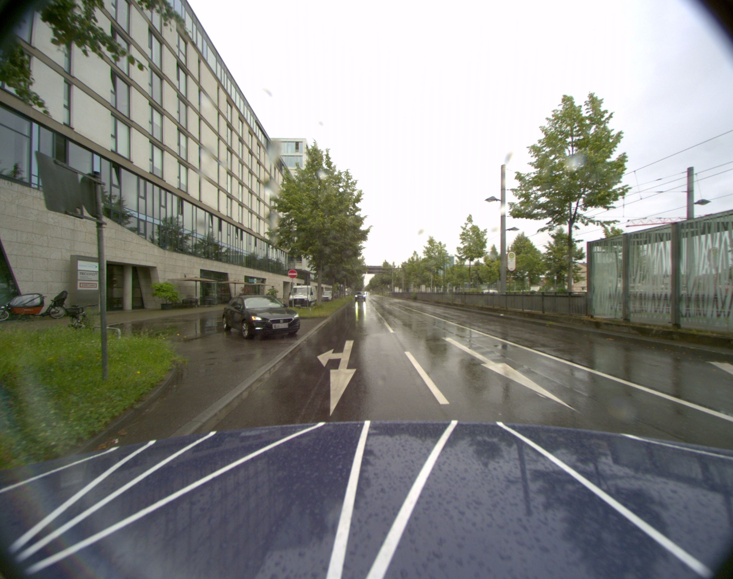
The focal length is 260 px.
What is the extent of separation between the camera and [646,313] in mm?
7235

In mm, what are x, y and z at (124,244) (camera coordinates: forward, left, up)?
(17683, 16711, 3301)

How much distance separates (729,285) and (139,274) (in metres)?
30.1

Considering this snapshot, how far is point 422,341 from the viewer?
27.1ft

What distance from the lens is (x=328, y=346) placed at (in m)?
7.79

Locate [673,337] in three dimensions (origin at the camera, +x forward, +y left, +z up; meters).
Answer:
(6.30, -7.48, -1.09)

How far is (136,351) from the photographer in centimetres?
562

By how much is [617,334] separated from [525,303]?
15.6ft

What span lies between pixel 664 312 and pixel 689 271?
3.78 feet

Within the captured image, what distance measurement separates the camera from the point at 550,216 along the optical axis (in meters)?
10.9

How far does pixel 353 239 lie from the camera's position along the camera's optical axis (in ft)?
63.3

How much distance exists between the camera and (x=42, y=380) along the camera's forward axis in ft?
12.7

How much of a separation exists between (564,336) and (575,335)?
0.40 m

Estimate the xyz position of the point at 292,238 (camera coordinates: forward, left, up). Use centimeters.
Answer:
(1979, 581, 412)

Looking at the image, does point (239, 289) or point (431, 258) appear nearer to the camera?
point (431, 258)

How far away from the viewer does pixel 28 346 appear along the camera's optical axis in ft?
19.4

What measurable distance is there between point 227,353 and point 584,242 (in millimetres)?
13059

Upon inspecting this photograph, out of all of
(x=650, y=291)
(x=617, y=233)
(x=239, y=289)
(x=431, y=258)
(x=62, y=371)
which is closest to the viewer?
(x=62, y=371)

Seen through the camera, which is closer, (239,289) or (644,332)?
(644,332)

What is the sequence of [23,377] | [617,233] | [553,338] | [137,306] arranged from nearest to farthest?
1. [23,377]
2. [553,338]
3. [617,233]
4. [137,306]

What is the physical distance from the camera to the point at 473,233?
1944cm

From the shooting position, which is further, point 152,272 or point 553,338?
point 152,272

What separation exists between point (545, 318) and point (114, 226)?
25.5 metres
